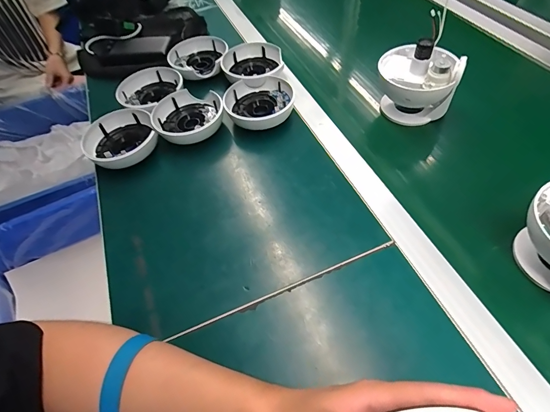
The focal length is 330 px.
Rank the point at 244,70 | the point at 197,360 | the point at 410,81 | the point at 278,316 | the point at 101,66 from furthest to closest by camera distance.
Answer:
1. the point at 101,66
2. the point at 244,70
3. the point at 410,81
4. the point at 278,316
5. the point at 197,360

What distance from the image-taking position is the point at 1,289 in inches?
28.81

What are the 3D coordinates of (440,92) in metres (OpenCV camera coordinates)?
(0.241, -0.165, 0.483)

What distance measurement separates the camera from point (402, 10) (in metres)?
1.137

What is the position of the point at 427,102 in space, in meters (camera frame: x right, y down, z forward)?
(0.228, -0.156, 0.498)

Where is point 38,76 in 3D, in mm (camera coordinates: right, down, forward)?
(-685, -377, 963)

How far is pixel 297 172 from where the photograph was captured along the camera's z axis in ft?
1.620

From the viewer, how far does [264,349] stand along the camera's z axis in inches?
14.06

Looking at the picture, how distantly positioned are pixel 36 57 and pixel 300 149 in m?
0.913

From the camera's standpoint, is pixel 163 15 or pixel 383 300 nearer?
pixel 383 300

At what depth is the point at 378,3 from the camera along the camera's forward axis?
1.151m

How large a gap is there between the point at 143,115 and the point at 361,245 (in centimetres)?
41.3

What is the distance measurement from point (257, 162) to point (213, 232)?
0.134 m

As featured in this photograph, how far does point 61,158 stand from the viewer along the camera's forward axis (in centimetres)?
93.7

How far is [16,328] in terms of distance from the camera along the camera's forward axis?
0.306 m

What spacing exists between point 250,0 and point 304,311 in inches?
36.70

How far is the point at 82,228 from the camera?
76.5 cm

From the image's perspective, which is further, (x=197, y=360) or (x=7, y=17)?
(x=7, y=17)

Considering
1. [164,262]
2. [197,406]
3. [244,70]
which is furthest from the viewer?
[244,70]

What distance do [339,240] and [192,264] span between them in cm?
19.0

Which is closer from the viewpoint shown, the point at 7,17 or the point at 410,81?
the point at 410,81

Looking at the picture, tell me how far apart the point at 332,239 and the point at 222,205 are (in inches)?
6.41

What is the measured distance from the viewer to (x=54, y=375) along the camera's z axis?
0.965 feet
